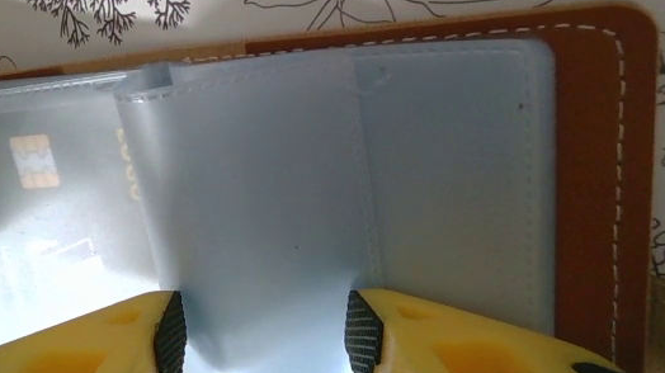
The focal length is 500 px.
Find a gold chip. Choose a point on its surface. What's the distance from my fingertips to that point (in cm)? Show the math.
Where the fingertips would meet: pixel (270, 311), depth ≈ 9.3 cm
Gold chip: pixel (36, 161), depth ≈ 11.4 cm
Ahead = object depth − fingertip depth = 11.4 − 9.3 = 2.1 cm
Right of the fingertips ≈ -5.4 cm
Down from the fingertips ≈ -2.7 cm
Distance = √(ahead² + right² + down²) = √(2.1² + (-5.4)² + (-2.7)²) = 6.4 cm
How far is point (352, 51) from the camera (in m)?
0.08
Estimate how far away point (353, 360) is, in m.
0.09
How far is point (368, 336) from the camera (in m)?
0.08
